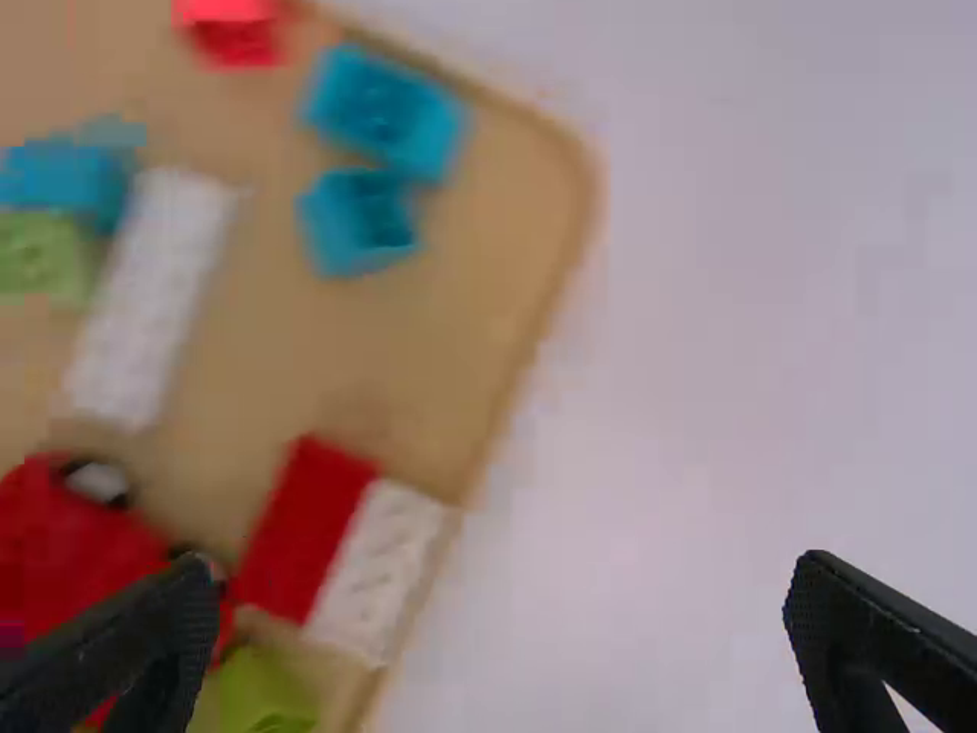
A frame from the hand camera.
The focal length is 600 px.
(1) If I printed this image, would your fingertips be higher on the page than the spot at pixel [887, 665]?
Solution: yes
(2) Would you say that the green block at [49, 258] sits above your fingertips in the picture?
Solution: yes
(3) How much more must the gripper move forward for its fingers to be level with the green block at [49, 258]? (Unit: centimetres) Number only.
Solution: 13.6
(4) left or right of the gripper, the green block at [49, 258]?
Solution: left
